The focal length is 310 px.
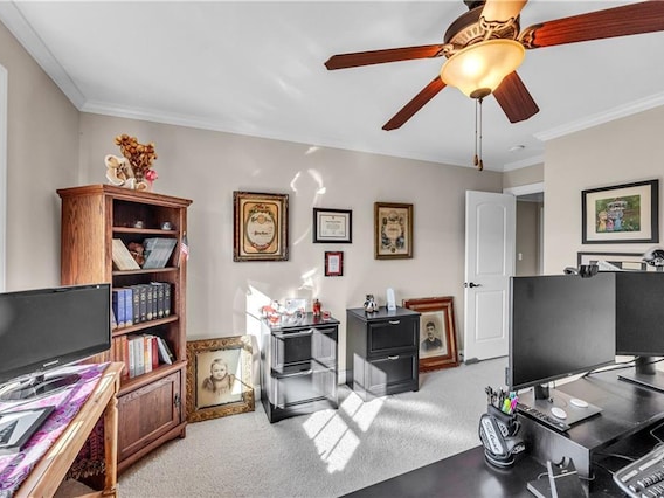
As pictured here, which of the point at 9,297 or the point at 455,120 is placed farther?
the point at 455,120

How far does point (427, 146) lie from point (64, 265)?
3.42 meters

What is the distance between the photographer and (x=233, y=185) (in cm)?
282

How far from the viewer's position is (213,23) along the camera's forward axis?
1.55 meters

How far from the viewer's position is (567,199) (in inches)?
116

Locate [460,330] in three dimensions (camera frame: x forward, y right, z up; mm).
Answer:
(3940, 1625, -1035)

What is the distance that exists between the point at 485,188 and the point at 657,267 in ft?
9.51

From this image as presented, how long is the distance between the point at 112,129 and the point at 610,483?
3398mm

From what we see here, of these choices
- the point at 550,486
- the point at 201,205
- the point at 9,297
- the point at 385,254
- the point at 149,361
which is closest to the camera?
the point at 550,486

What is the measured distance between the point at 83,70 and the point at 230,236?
59.2 inches

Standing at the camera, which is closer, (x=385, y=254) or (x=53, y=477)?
(x=53, y=477)

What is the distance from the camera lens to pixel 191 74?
1.99 meters

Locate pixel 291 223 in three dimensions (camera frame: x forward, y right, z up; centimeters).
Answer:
(307, -41, 25)

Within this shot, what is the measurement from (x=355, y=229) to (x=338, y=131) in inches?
40.6

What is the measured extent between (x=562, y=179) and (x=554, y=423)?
2780mm

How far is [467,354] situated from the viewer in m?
3.83

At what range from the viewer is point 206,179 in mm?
2724

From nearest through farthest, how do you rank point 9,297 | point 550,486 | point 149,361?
point 550,486, point 9,297, point 149,361

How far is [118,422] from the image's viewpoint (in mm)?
1880

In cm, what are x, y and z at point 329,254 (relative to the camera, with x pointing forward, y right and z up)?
(323, -3, -6)

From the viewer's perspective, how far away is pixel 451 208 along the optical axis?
13.0 ft

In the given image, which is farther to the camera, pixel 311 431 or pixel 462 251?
pixel 462 251

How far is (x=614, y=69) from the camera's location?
6.62 ft
